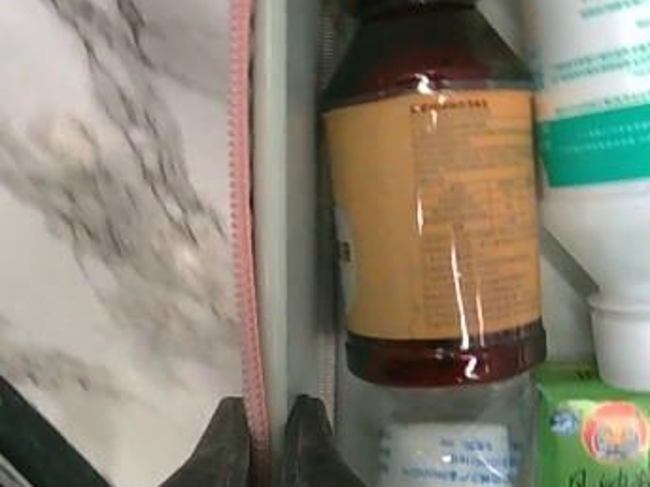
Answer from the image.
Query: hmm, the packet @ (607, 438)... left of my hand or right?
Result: right
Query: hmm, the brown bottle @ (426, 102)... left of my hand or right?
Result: right
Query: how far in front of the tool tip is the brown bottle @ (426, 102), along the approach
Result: about 0.041 meters
